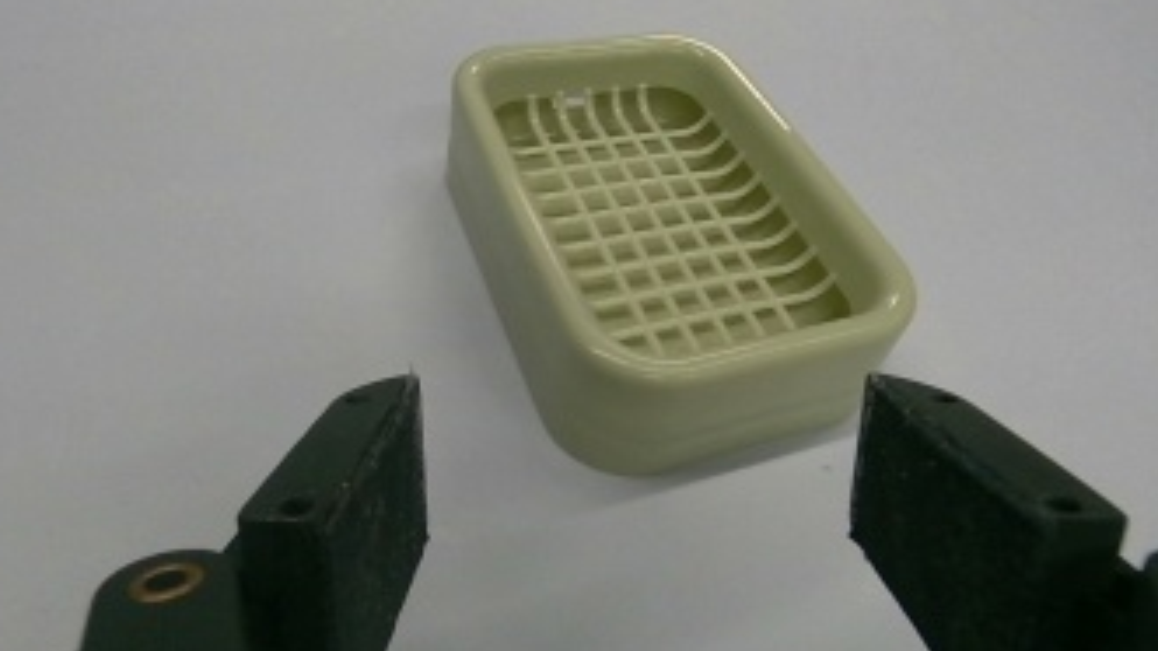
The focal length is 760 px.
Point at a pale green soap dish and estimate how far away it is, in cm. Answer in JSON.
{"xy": [701, 285], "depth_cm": 18.5}
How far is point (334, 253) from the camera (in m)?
0.20
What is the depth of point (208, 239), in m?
0.20
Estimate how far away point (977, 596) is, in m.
0.08
